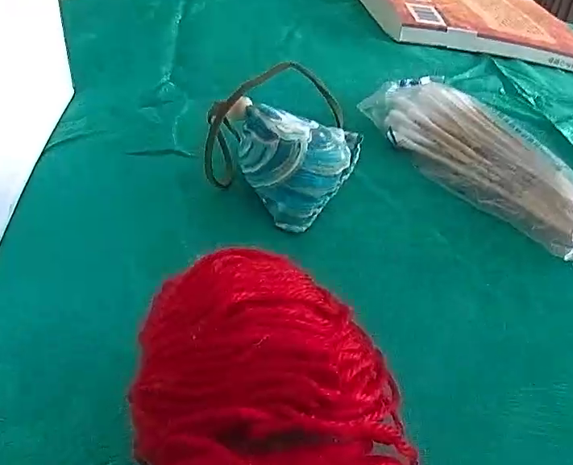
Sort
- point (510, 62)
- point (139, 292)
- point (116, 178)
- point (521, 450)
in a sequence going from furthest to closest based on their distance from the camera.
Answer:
point (510, 62) > point (116, 178) > point (139, 292) > point (521, 450)

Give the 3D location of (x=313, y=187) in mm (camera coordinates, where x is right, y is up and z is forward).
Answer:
(10, 18, 193)

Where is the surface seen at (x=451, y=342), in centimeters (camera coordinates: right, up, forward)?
(5.9, -3.8, 16.8)

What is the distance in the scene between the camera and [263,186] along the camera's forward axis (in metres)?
0.197

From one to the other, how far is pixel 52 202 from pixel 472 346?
187 millimetres

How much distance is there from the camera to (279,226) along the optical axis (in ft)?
0.664

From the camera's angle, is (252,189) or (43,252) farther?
(252,189)

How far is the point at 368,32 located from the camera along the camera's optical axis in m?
0.373

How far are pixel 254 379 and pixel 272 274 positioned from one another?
27mm

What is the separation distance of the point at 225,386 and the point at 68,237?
13.1 cm

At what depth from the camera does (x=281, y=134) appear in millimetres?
185

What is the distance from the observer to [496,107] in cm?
30.0

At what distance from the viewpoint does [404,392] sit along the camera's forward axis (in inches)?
5.99

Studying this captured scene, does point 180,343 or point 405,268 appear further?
point 405,268

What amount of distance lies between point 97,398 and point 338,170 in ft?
0.405

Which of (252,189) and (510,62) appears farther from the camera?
(510,62)

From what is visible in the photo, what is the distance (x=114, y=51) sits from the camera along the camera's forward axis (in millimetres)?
333

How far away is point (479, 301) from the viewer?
0.182 m

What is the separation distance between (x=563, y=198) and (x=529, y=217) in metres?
0.020

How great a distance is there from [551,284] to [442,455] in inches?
3.89

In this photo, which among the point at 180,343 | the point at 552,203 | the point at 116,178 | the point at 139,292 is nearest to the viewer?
the point at 180,343

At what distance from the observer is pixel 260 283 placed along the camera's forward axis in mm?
110

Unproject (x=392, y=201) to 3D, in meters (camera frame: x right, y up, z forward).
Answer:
(0.047, 0.015, 0.220)
